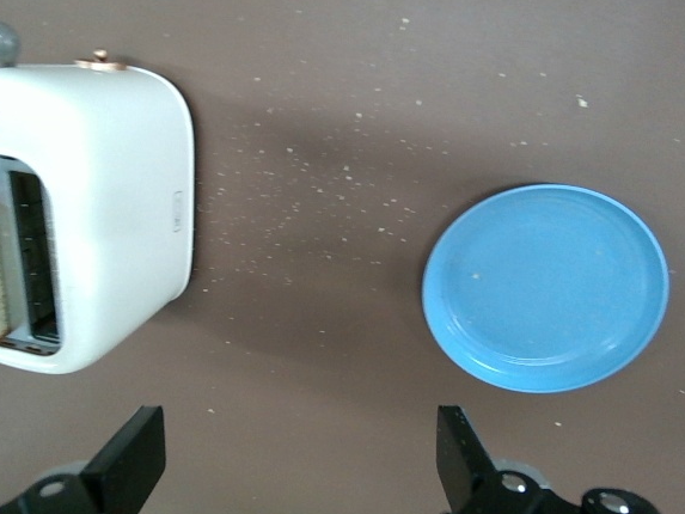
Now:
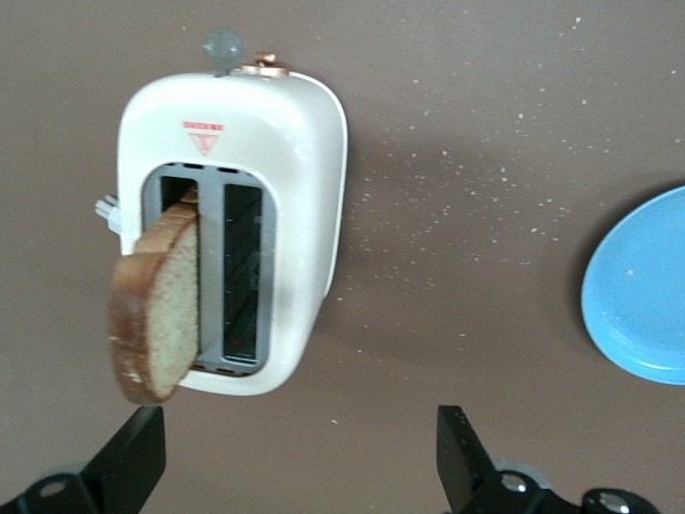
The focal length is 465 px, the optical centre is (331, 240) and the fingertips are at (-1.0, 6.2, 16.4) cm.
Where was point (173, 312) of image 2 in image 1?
out of view
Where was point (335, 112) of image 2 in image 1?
[167, 106]
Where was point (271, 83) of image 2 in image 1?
[51, 74]
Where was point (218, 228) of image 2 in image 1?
[8, 212]
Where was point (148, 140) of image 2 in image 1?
out of view
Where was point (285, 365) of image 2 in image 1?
[82, 346]
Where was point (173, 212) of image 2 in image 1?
out of view
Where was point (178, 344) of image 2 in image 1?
out of view
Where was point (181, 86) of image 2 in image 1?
out of view
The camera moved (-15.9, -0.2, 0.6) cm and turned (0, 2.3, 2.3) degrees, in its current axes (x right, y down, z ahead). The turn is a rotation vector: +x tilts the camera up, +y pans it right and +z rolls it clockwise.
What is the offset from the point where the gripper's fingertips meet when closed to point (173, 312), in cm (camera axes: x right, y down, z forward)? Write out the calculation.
In image 1: out of view, so can't triangulate
Estimated depth ≈ 27.2 cm
Right of the camera = (x - centre x) × depth / focal length = (173 - 331) × 27.2 / 465 = -9.2 cm
Down from the camera = (y - centre y) × depth / focal length = (312 - 240) × 27.2 / 465 = 4.2 cm
From the fingertips = (right, down, depth) - fingertips = (-9.2, 4.2, 27.2) - (-1.0, 6.2, 16.4) = (-8.2, -2.0, 10.8) cm
Between the fingers? no
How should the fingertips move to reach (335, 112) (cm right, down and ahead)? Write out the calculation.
In image 1: (167, 106)
Lens distortion: small
With the camera's turn undone = (167, 106) rotated by (0, -2.3, -2.3) degrees = (140, 111)
Parallax in x = 140 - 335 = -195 px
Pixels from centre = 140 - 331 = -191 px
Depth = (focal length × move right - pixels from centre × move ahead) / parallax = (465 × (-15.9) - (-191) × 0.6) / (-195) = (-7393.5 - (-114.6)) / (-195) = -7278.9 / (-195) = 37.3 cm
Right of the camera = (x - centre x) × depth / focal length = (335 - 331) × 37.3 / 465 = 0.3 cm
Down from the camera = (y - centre y) × depth / focal length = (112 - 240) × 37.3 / 465 = -10.3 cm
From the fingertips = (right, down, depth) - fingertips = (0.3, -10.3, 37.3) - (-1.0, 6.2, 16.4) = (1.3, -16.5, 20.9) cm
Between the fingers? no
